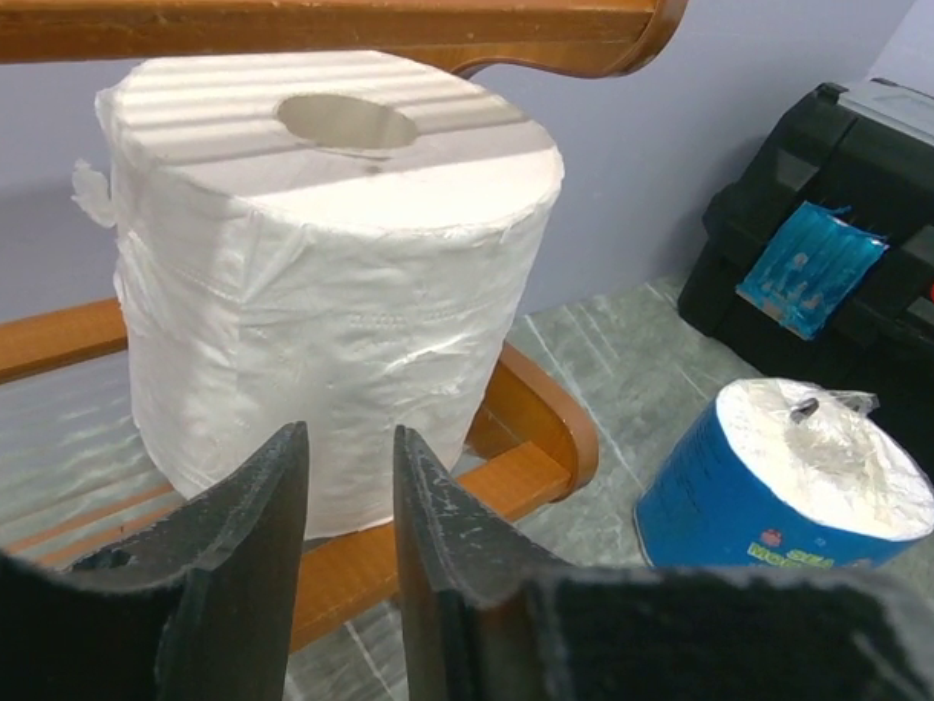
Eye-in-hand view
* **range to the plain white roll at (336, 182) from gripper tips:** 56 millimeters
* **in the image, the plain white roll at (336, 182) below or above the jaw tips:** above
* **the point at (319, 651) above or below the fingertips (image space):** below
